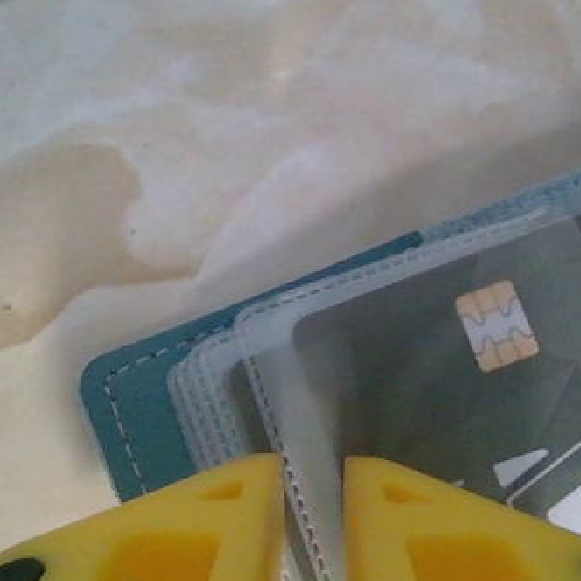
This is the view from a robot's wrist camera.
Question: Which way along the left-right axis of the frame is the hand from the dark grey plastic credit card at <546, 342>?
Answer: Left.

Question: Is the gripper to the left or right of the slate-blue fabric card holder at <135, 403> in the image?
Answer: Right.

